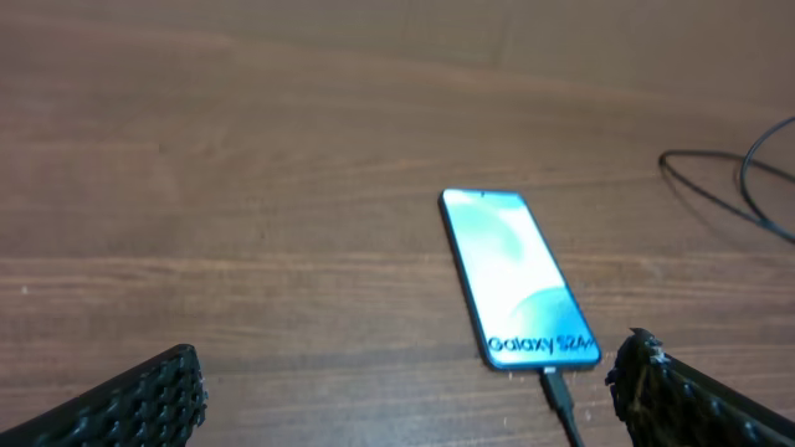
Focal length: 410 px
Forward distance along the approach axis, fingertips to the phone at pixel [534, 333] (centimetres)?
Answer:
12.1 centimetres ahead.
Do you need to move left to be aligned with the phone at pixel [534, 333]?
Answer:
no
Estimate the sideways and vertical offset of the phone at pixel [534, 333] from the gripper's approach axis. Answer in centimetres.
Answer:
Move 8.4 centimetres right and 9.6 centimetres down.
